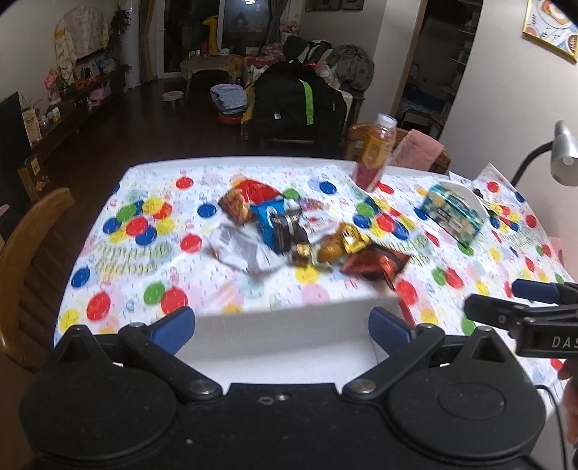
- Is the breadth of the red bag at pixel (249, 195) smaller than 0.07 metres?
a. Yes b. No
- a.
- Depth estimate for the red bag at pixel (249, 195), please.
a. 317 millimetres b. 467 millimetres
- b.
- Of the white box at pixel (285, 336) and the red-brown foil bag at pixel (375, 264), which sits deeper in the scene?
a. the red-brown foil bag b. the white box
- a.
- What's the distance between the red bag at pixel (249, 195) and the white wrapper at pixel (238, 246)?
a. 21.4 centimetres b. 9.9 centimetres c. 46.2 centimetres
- b.
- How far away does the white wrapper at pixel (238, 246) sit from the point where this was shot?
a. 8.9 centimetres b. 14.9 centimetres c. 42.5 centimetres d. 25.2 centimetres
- c.
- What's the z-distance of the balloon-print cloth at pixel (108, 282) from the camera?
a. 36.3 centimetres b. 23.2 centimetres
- a.
